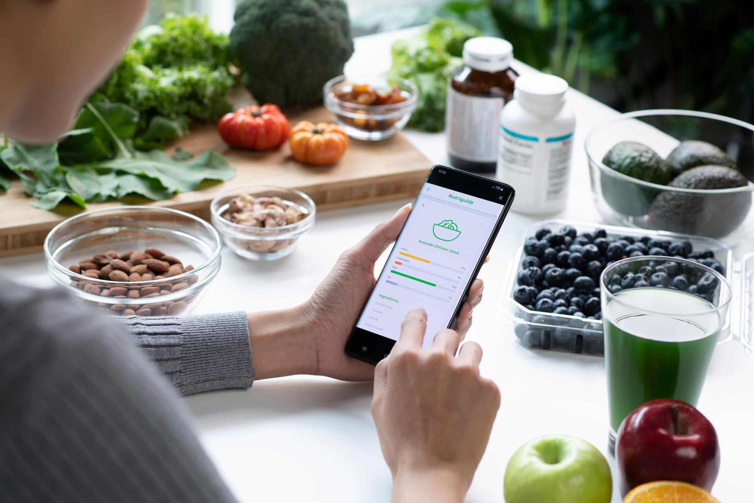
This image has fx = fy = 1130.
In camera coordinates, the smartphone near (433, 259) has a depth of seventy-eight centimetres.
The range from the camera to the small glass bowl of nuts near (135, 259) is eighty-five centimetres.
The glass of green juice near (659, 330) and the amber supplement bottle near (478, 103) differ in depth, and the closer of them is the glass of green juice.
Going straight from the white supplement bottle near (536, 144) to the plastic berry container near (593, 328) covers twenty-two centimetres.
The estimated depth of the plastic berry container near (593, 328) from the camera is eighty centimetres.
